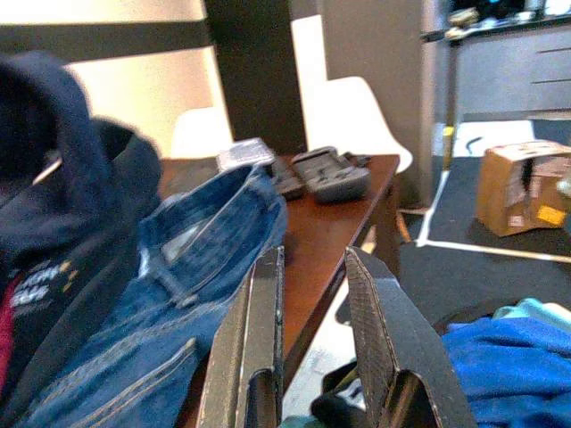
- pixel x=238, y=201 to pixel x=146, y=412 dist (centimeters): 19.2
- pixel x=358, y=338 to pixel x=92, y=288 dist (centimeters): 23.0
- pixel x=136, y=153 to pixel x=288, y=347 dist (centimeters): 20.0
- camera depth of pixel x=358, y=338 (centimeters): 9.3
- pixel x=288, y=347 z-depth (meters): 0.288
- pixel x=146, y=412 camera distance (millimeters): 218
